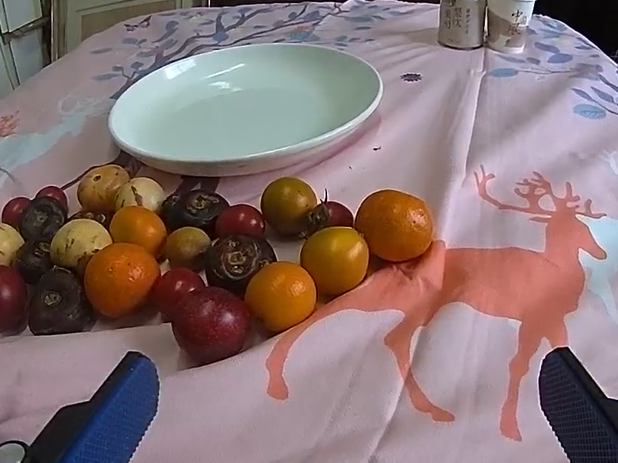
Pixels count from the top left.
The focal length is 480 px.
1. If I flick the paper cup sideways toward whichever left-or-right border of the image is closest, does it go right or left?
right
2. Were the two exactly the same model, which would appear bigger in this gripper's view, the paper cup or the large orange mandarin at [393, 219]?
the large orange mandarin
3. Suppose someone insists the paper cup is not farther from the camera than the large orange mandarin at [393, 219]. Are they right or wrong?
wrong
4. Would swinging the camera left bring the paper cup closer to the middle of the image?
no
